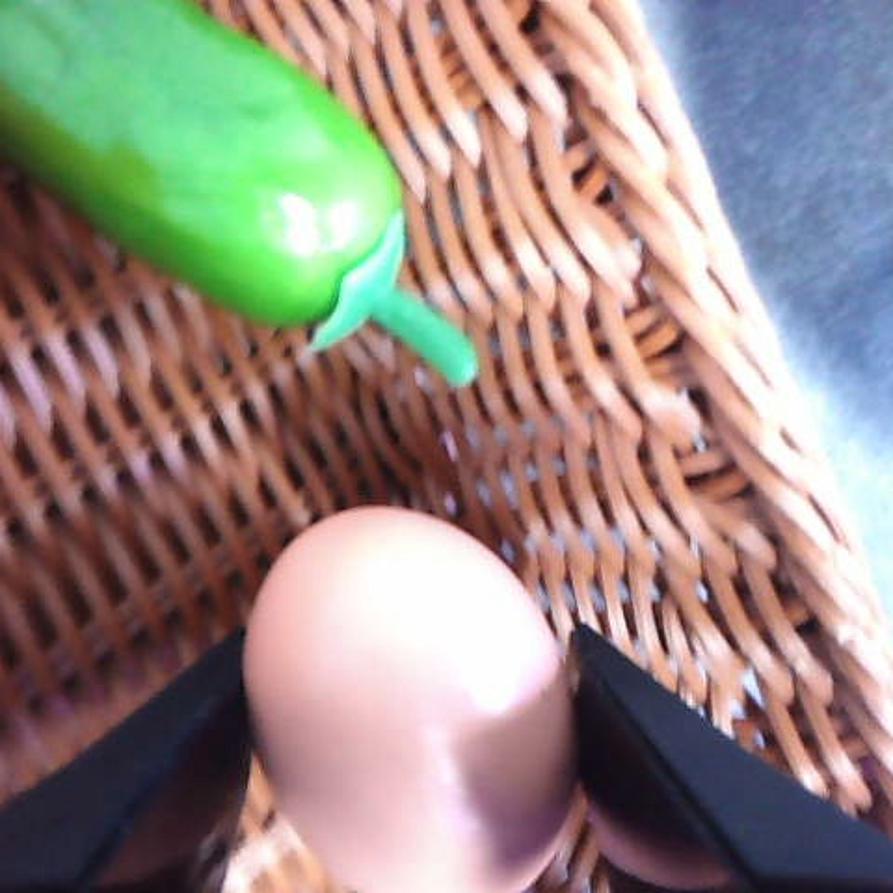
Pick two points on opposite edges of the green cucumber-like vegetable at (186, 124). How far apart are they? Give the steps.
True size ≈ 3.0 cm
Edges: (114, 237), (243, 35)
Size in the image = √((243 - 114)² + (237 - 35)²) = 240 px
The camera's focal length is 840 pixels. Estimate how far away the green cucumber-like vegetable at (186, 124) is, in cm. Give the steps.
Depth = focal length × true size / size in the image = 840 × 3.0 / 240 = 10.5 cm
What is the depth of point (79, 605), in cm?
12.8
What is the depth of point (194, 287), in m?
0.112
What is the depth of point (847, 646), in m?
0.117
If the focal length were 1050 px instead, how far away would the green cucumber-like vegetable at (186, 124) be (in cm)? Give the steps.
Depth = focal length × true size / size in the image = 1050 × 3.0 / 240 = 13.1 cm
